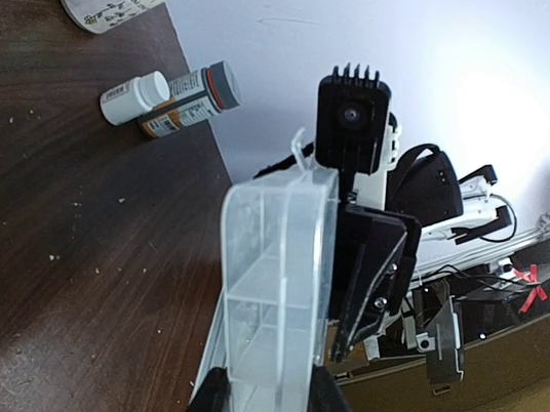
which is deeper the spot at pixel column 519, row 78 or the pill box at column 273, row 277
the spot at pixel column 519, row 78
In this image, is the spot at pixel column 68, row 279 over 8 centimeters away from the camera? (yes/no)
yes
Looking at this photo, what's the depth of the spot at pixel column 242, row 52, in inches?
24.4 inches
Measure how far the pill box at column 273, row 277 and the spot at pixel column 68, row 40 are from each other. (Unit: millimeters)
291 millimeters
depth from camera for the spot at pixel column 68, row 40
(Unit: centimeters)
23.9 centimeters
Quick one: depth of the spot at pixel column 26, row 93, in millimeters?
183 millimeters
